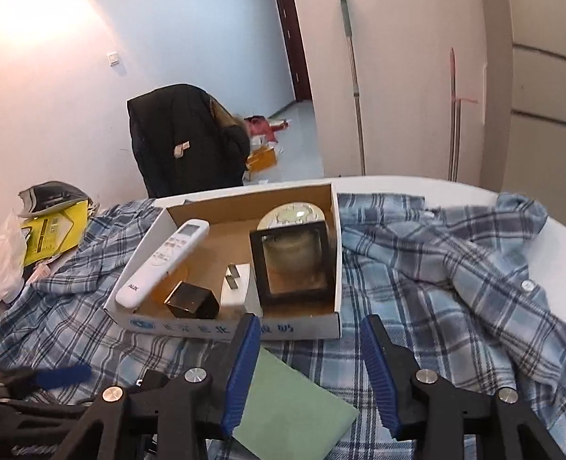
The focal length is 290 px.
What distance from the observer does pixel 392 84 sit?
1.242 metres

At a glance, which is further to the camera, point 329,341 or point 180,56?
point 180,56

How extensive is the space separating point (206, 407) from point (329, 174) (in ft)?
5.674

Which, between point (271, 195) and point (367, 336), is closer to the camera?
point (367, 336)

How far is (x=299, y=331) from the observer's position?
8.60 inches

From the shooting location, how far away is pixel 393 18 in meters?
1.034

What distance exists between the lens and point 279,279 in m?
0.283

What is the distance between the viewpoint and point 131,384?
21.6cm

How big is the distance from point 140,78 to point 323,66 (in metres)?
1.376

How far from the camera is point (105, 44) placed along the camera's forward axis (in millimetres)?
1385

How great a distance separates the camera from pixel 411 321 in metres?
0.219

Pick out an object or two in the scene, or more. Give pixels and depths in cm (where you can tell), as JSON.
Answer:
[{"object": "white plug", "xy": [238, 290], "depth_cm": 22.6}, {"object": "plaid shirt", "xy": [473, 271], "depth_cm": 20.1}, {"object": "white remote", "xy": [164, 256], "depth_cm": 30.3}, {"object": "black jacket", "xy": [186, 141], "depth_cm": 136.6}, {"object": "round tin", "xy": [291, 215]}, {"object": "yellow packet", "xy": [57, 230]}]

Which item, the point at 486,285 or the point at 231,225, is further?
the point at 231,225

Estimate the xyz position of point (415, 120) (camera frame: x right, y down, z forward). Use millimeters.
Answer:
(671, -576, 1296)

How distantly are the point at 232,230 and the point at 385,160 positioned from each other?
4.421 feet

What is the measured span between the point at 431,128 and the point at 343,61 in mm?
568

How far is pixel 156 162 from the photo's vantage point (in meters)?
1.429

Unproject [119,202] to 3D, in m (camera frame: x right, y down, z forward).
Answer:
(-1.154, -0.205, 1.785)
